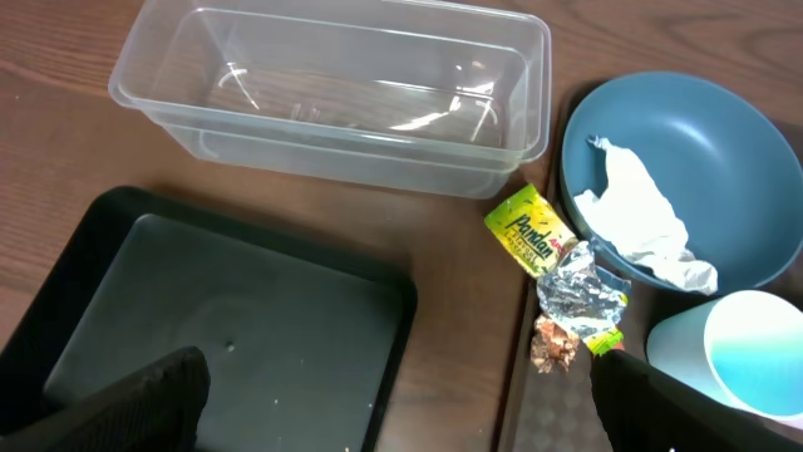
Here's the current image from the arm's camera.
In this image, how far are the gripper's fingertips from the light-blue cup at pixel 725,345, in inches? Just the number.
13.4
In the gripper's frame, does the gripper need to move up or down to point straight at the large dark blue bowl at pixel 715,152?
down
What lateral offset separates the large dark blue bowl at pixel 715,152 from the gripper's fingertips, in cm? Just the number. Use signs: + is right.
29.2
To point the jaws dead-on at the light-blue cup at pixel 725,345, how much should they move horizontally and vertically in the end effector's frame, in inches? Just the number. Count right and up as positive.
9.9, -5.9
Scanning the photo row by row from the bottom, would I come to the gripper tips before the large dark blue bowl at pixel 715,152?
yes
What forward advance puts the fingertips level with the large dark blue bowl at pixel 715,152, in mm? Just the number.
301
